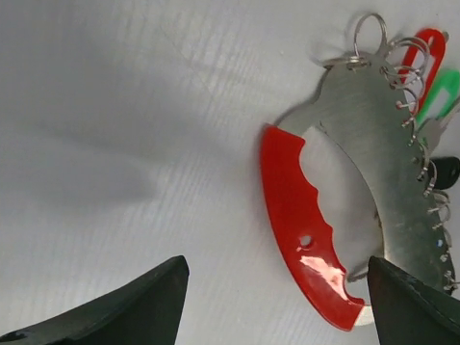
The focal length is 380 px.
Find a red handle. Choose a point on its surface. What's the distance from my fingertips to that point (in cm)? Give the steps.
Where the fingertips would meet: at (275, 262), depth ≈ 14.9 cm
Red handle: at (302, 232), depth ≈ 18.8 cm
Ahead = object depth - fingertip depth = 18.8 - 14.9 = 3.9 cm
Right of the fingertips ≈ 1.3 cm
Down from the fingertips ≈ -1.0 cm
Total distance = sqrt(ahead^2 + right^2 + down^2) = sqrt(3.9^2 + 1.3^2 + (-1.0)^2) = 4.2 cm
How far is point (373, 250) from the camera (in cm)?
25.0
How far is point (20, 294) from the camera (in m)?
0.17
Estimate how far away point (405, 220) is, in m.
0.20
